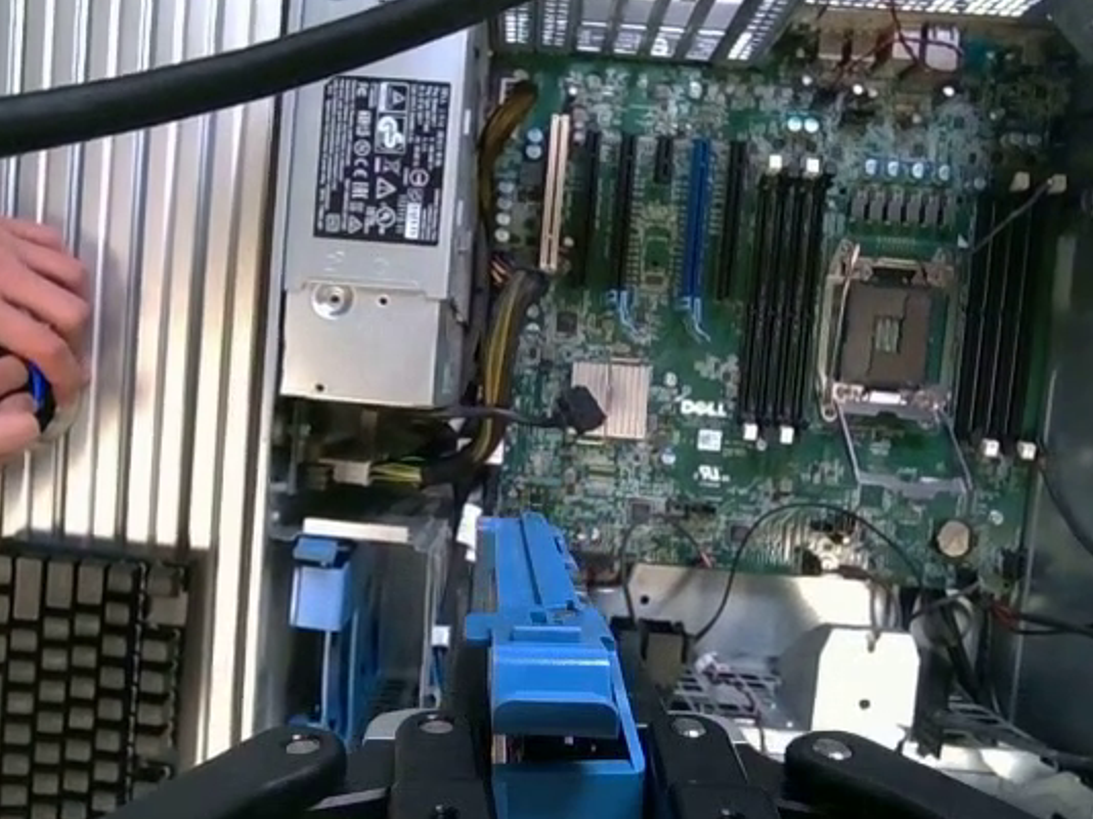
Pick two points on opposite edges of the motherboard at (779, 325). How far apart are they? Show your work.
Real size: about 25.8 cm
Edges: (778, 503), (781, 53)
Apparent size = sqrt((781 - 778)^2 + (503 - 53)^2) = 450 px
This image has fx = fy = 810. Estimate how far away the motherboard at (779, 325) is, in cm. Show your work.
Distance from the camera = focal length * real size / apparent size = 810 * 25.8 / 450 = 46.4 cm
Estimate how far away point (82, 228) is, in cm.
49.6
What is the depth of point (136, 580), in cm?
47.7
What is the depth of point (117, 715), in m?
0.475
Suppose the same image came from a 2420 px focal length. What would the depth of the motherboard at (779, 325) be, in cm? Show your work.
Distance from the camera = focal length * real size / apparent size = 2420 * 25.8 / 450 = 138.7 cm
